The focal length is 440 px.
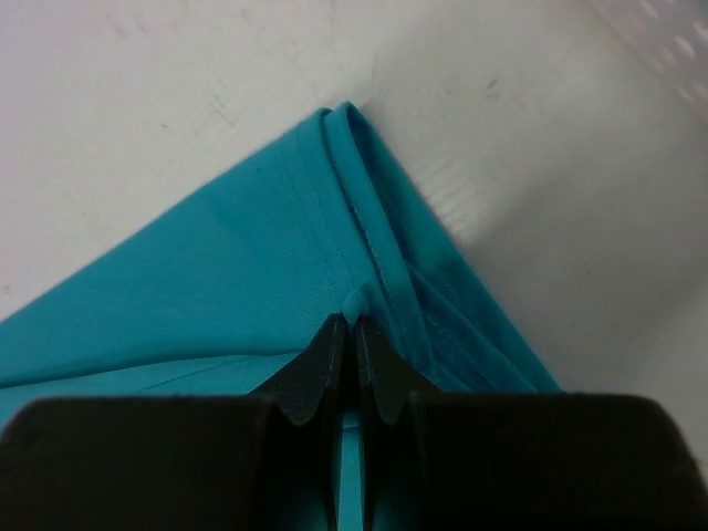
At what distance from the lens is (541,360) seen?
0.148m

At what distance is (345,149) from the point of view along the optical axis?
0.152 meters

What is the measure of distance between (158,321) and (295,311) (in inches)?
2.50

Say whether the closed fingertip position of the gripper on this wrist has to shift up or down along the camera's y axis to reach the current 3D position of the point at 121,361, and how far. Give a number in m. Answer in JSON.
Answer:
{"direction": "down", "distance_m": 0.024}

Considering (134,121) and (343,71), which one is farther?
(134,121)

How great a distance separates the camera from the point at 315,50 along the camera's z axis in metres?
0.159

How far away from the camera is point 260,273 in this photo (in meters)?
0.168

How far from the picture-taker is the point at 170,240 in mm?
179

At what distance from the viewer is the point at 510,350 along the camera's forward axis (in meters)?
0.145

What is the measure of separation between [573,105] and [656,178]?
3.4 centimetres

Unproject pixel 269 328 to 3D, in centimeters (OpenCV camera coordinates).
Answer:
(-3.2, 2.5, 16.9)

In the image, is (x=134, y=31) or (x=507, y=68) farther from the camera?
(x=134, y=31)

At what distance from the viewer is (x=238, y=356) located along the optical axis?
0.174 meters

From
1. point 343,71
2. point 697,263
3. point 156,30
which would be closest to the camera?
point 697,263

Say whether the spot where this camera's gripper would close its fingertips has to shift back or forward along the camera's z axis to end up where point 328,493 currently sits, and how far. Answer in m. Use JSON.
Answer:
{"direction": "back", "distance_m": 0.064}

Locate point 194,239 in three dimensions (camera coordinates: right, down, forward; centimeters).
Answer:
(-6.4, -1.0, 17.6)

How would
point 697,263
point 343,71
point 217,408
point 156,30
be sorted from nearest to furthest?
point 217,408
point 697,263
point 343,71
point 156,30

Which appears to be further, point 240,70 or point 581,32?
point 240,70

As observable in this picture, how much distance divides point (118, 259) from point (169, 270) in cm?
2.7

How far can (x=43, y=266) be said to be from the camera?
20.9cm

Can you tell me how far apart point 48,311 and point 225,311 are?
0.306 ft

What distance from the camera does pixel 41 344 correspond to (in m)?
0.201

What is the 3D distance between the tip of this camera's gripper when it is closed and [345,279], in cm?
1.4

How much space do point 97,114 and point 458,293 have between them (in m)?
0.172

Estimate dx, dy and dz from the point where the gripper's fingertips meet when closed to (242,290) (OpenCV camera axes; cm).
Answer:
(-4.0, -0.8, 2.2)

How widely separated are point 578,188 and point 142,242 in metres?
0.168

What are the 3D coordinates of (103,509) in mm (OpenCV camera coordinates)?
(-16, 16, 28)
